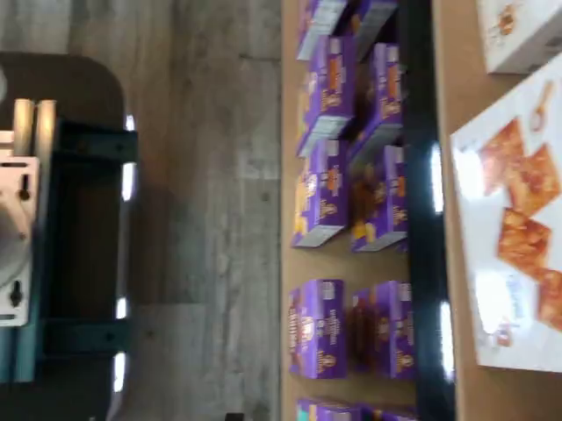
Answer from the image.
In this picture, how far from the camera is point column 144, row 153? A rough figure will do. It's about 104 centimeters away.
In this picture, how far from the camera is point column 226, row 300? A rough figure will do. It's about 100 centimeters away.
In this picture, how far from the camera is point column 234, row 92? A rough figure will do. It's about 110 centimeters away.
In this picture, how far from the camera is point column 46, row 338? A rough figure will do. It's about 60 centimeters away.
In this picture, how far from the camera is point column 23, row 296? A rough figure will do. It's about 57 centimeters away.
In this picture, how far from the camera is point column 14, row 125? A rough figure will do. It's about 63 centimeters away.
